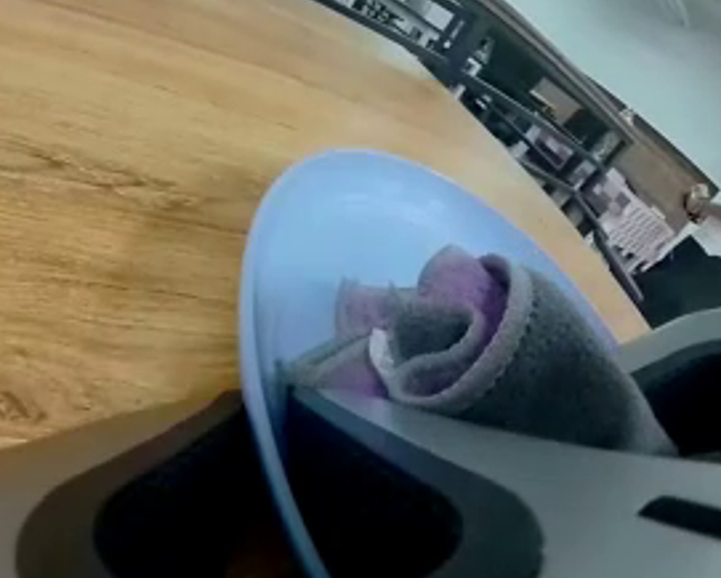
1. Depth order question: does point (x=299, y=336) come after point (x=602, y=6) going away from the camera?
No.
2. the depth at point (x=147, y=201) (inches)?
Close to 5 inches.
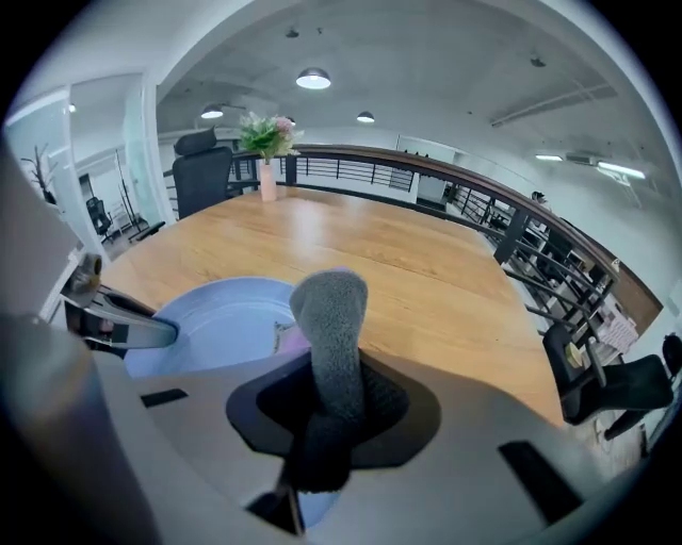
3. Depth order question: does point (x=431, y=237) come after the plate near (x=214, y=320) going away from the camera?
Yes.
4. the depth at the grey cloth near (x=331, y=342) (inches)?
Close to 3 inches.
